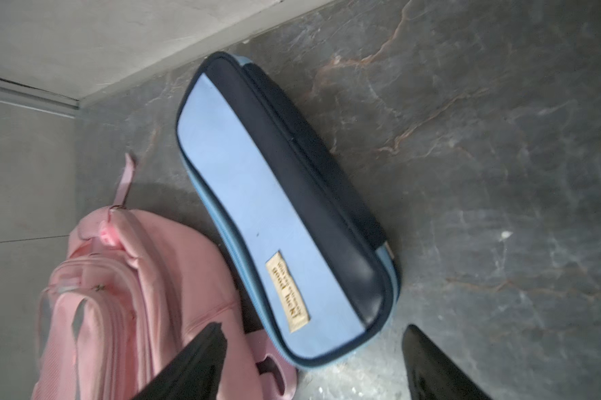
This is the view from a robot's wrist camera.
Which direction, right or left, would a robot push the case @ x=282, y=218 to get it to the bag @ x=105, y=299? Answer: Left.
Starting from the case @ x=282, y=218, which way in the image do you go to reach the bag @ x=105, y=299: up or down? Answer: Down.
